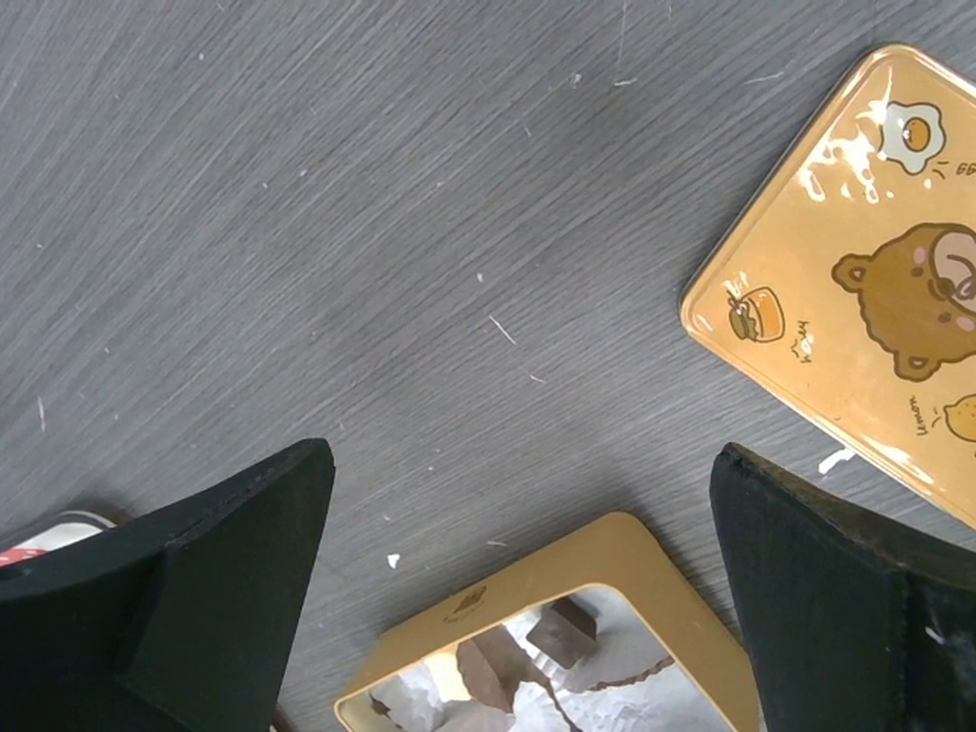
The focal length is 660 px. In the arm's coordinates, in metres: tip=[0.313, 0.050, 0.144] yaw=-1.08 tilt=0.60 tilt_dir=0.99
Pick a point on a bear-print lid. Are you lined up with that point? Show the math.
Bear-print lid: pixel (938, 282)
Where the gripper would land if lowered straight down: (623, 308)
Gap right in the picture: about 0.108 m
Gap up in the picture: about 0.020 m
Picture right, in the arm's axes = (cos(yaw), sin(yaw)) = (cos(-1.08), sin(-1.08)) = (0.471, -0.882)
Picture up, in the arm's axes = (-sin(yaw), cos(yaw)) = (0.882, 0.471)
Move = gap right * picture right + gap up * picture up = 0.108 * (0.471, -0.882) + 0.020 * (0.882, 0.471) = (0.069, -0.086) m
New position = tip + move = (0.313, 0.050) + (0.069, -0.086) = (0.382, -0.036) m
Distance to move = sqrt(0.069^2 + (-0.086)^2) = 0.110 m
Lined up (within 0.02 m)? 0.110 >= 0.02, so no
